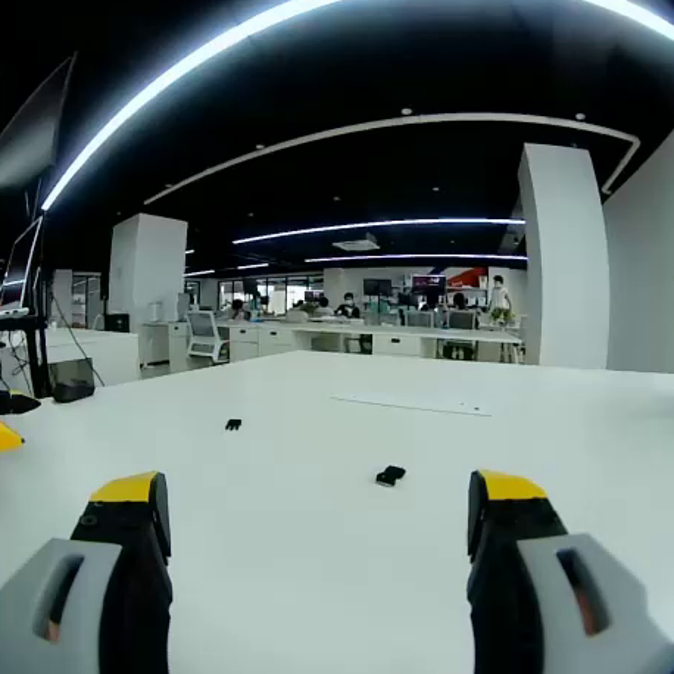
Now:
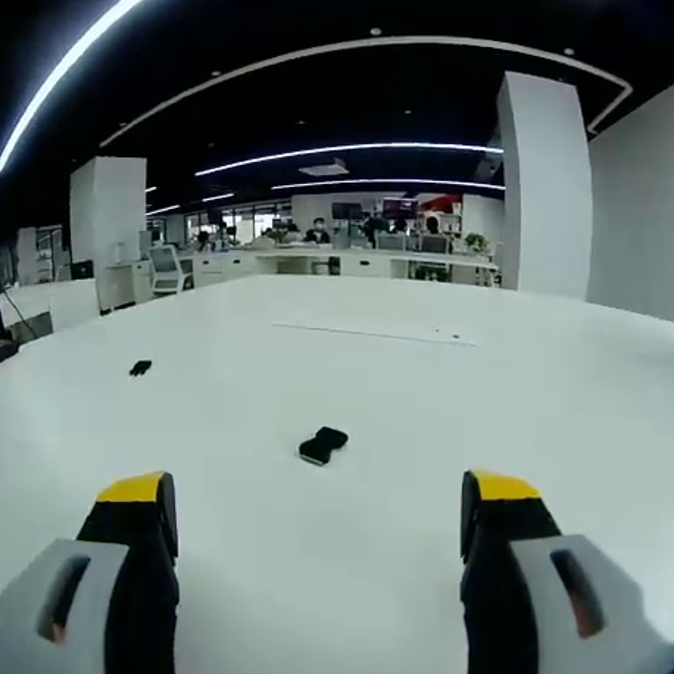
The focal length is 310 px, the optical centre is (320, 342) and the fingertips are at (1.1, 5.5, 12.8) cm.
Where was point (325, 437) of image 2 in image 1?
[391, 472]
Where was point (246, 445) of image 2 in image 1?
[334, 477]
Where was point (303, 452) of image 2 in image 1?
[378, 479]
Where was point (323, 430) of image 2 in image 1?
[389, 467]
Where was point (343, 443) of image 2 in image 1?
[402, 475]
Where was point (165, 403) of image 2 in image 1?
[263, 452]
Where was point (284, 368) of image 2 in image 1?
[349, 431]
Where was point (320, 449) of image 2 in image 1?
[388, 478]
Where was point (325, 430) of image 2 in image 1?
[391, 467]
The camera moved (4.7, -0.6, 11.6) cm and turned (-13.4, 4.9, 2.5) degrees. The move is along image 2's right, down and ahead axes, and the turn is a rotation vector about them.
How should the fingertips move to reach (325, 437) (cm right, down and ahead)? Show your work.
Same point in image 1: (391, 472)
Lens distortion: too large to triangulate
Depth by eye ~ 20.3 cm
Right of the camera ~ 0.4 cm
Down from the camera ~ 6.5 cm
From the fingertips = (right, down, depth) - fingertips = (0.4, 6.5, 20.3) - (1.1, 5.5, 12.8) = (-0.7, 1.0, 7.5) cm
Between the fingers? no
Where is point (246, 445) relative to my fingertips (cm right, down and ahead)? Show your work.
Same point in image 1: (334, 477)
Lens distortion: too large to triangulate
Depth by eye ~ 20.8 cm
Right of the camera ~ -5.3 cm
Down from the camera ~ 7.3 cm
From the fingertips = (right, down, depth) - fingertips = (-5.3, 7.3, 20.8) - (1.1, 5.5, 12.8) = (-6.4, 1.8, 8.0) cm
Between the fingers? no
